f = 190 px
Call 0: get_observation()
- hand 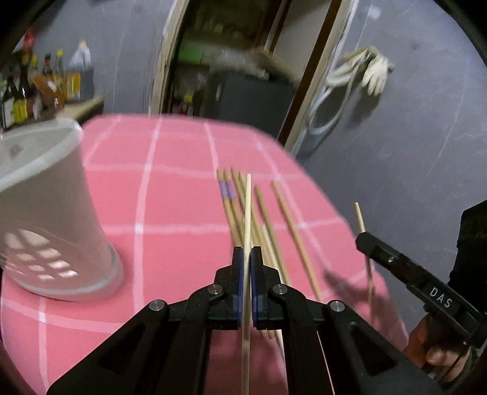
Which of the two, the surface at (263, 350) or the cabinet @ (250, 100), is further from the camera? The cabinet @ (250, 100)
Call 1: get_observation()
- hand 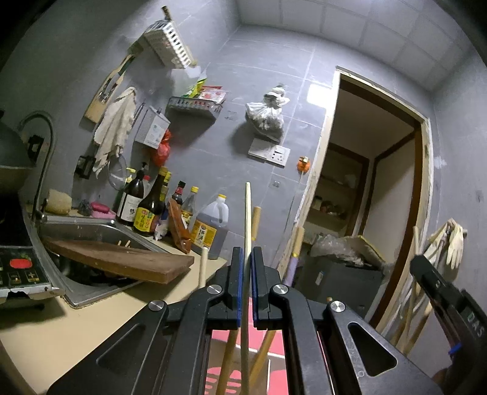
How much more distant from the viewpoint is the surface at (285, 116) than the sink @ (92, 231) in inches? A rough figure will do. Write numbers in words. Thirteen inches
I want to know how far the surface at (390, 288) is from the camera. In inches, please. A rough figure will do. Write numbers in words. Twenty-nine inches
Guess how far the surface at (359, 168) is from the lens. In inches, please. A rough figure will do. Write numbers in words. Seventy-eight inches
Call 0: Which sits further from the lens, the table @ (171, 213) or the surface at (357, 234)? The surface at (357, 234)
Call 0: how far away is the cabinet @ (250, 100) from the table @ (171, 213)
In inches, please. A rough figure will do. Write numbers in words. Forty-three inches
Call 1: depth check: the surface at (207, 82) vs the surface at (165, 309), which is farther The surface at (207, 82)
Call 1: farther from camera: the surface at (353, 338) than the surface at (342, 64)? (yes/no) No
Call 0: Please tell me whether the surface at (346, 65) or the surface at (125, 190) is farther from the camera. The surface at (346, 65)
